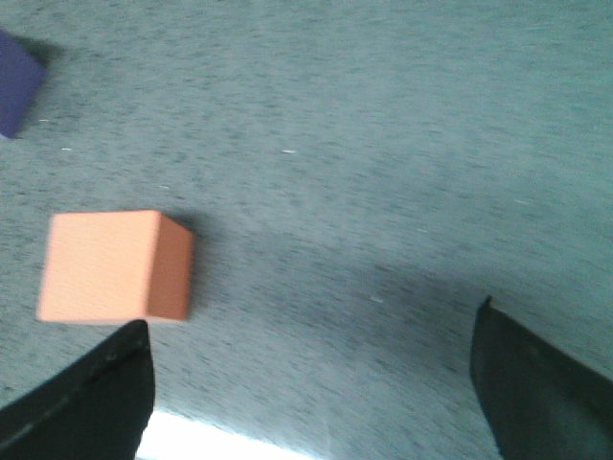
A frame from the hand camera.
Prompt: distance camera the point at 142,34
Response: about 366 mm

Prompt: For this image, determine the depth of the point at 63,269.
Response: about 257 mm

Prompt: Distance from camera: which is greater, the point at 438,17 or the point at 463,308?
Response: the point at 438,17

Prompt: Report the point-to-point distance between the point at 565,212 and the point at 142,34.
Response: about 329 mm

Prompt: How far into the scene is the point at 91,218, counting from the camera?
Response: about 263 mm

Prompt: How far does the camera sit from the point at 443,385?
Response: about 284 mm

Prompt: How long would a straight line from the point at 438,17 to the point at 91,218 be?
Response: about 277 mm

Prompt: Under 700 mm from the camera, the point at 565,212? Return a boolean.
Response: true

